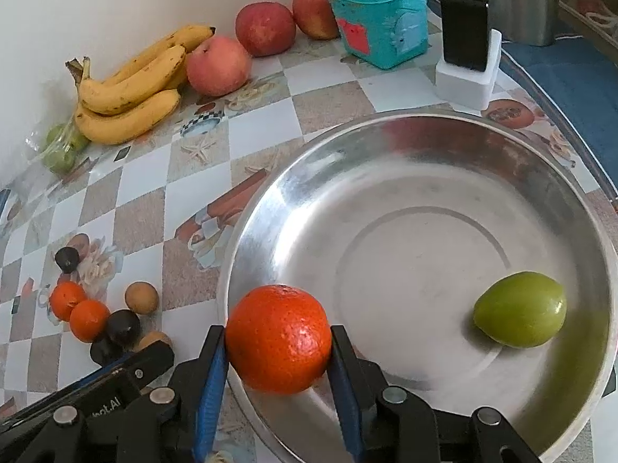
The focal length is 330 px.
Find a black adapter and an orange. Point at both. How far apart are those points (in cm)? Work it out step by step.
Black adapter: at (464, 11), depth ~ 15.5 cm
Orange: at (276, 331), depth ~ 9.9 cm
Difference across the image ~ 24.1 cm
Depth difference = 15.5 - 9.9 = 5.6 cm
Straight-line distance = sqrt(difference across the image**2 + depth difference**2) = sqrt(24.1**2 + 5.6**2) = 24.7 cm
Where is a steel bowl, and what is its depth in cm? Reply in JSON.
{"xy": [397, 216], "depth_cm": 20.1}
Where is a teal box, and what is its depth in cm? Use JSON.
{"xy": [379, 6], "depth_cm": 20.7}
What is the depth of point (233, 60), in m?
0.296
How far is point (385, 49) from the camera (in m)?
0.249
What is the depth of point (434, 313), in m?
0.168
